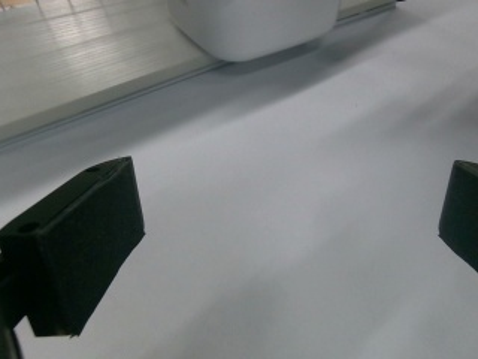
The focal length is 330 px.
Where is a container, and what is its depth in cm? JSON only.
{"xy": [251, 24], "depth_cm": 21.6}
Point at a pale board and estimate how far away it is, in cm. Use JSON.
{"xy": [64, 83], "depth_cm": 21.0}
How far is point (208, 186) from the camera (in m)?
0.182
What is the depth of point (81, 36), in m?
0.248
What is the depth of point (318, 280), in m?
0.150
